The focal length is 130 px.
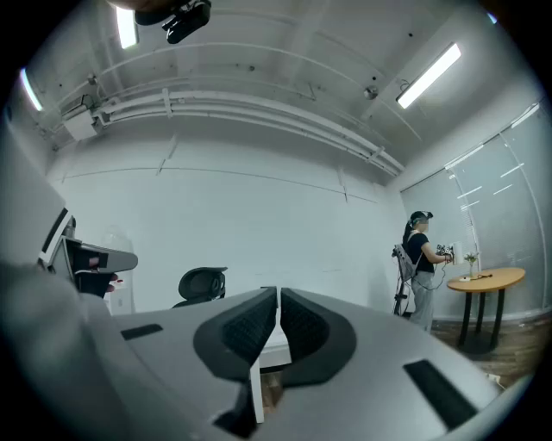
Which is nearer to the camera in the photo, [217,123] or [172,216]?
[172,216]

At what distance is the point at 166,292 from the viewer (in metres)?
0.881

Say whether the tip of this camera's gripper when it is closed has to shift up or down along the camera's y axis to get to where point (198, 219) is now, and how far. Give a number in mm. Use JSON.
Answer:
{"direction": "up", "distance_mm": 83}

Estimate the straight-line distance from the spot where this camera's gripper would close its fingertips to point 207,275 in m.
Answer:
0.653

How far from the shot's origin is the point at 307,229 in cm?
148.8

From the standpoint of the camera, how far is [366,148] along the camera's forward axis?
67.35 inches

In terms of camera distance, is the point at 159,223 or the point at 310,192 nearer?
the point at 159,223

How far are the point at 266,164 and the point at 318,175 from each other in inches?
31.30

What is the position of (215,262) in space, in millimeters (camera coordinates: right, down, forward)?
(-572, 370, 1108)

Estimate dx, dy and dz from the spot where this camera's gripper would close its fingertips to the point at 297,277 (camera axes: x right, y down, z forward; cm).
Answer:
(22.3, 52.4, 117.5)

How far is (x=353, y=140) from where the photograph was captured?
1617 millimetres

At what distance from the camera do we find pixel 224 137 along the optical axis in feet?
5.168

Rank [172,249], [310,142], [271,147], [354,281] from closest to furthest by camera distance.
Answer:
[172,249] < [354,281] < [271,147] < [310,142]

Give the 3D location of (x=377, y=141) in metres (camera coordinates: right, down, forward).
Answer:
(2.111, -1.704, 2.081)

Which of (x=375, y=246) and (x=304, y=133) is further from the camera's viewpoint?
(x=375, y=246)

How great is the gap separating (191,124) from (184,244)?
5.932 ft

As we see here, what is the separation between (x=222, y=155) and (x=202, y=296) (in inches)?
61.55

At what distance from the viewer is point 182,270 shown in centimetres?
99.3

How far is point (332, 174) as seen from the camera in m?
1.962

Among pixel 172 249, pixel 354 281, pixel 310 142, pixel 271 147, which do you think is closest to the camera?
pixel 172 249

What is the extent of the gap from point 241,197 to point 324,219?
1044 mm

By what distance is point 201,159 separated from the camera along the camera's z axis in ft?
4.487

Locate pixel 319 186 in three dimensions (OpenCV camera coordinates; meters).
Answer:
(0.600, -0.508, 1.760)

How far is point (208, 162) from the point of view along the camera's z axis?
1384 millimetres

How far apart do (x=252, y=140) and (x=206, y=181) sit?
92.2cm

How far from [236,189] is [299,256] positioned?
1.009m

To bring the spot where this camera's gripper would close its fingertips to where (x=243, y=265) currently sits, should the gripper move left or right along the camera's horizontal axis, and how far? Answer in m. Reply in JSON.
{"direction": "left", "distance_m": 0.309}
